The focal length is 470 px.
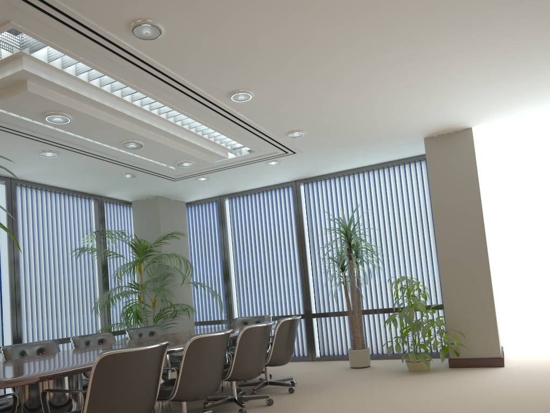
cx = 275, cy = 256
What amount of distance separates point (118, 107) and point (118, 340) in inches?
190

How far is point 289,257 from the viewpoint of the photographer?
8.22 metres

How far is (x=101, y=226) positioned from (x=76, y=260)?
733 millimetres

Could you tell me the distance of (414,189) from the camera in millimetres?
7326

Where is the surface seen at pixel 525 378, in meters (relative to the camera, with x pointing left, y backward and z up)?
(-2.67, -5.06, -1.30)

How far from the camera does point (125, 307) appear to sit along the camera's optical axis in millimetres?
7622

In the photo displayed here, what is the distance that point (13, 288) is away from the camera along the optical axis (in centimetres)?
631

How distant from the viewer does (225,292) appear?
8577 millimetres

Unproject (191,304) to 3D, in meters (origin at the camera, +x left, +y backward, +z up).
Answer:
(1.54, -8.76, -0.88)

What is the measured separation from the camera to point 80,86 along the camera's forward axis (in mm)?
4000

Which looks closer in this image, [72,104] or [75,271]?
[72,104]

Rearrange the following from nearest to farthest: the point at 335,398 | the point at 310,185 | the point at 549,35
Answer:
the point at 549,35 < the point at 335,398 < the point at 310,185

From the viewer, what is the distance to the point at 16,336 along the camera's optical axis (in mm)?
6281

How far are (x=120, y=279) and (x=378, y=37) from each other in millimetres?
5431

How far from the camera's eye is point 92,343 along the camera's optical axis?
569 centimetres

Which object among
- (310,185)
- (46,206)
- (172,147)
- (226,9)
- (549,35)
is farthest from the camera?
(310,185)

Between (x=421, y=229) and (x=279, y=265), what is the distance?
2455 millimetres

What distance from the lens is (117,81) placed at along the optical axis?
4.02 meters

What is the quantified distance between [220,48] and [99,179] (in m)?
3.97

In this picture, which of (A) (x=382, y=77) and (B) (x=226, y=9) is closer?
(B) (x=226, y=9)

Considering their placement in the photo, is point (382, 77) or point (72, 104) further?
point (382, 77)

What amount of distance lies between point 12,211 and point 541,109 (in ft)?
22.6

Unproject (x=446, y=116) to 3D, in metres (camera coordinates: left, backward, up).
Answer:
(-2.03, -5.60, 1.66)
